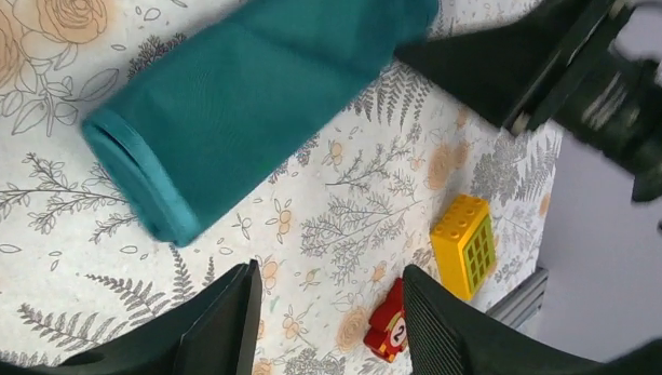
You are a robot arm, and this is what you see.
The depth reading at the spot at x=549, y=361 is 6.7cm.
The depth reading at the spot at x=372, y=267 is 39.8cm.
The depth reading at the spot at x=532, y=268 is 76.1cm.
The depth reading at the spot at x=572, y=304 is 82.1cm.
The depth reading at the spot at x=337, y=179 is 33.6cm.
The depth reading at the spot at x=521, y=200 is 64.0cm.
